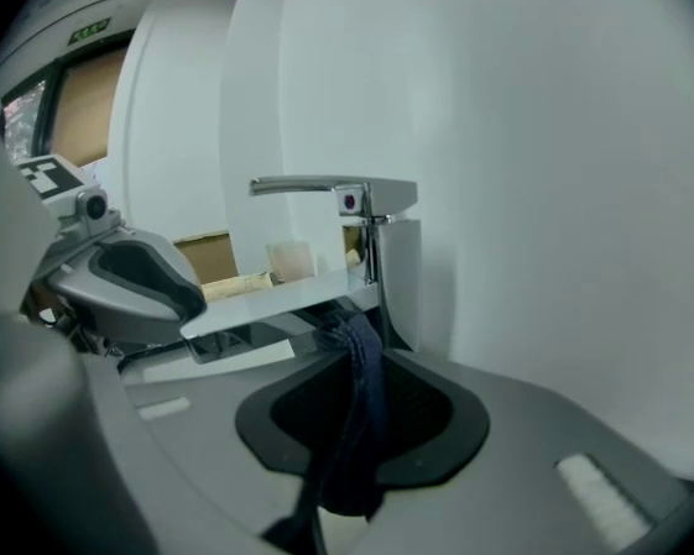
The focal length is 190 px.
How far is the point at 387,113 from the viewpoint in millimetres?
150

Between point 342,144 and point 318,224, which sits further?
point 318,224

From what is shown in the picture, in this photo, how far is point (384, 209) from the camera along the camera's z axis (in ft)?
0.291

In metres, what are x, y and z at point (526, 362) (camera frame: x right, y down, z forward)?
(0.131, 0.068, 0.099)

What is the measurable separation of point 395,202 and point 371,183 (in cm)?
1.7

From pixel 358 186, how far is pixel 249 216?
0.537 meters

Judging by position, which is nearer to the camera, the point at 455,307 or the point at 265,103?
the point at 455,307

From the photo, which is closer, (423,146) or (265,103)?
(423,146)

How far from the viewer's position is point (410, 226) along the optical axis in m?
0.099

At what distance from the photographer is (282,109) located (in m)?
0.420

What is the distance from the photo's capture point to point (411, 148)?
0.143 m

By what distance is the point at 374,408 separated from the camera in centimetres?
10.6

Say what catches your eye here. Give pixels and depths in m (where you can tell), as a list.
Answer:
- dark blue cloth (351, 423)
- faucet (384, 213): 0.089 m

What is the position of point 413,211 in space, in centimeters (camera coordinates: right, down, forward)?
(6.2, -6.1, 16.1)

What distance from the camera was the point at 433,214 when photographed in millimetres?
145

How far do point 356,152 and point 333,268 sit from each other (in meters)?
0.229

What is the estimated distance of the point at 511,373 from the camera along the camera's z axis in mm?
111

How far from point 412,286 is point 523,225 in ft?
0.275
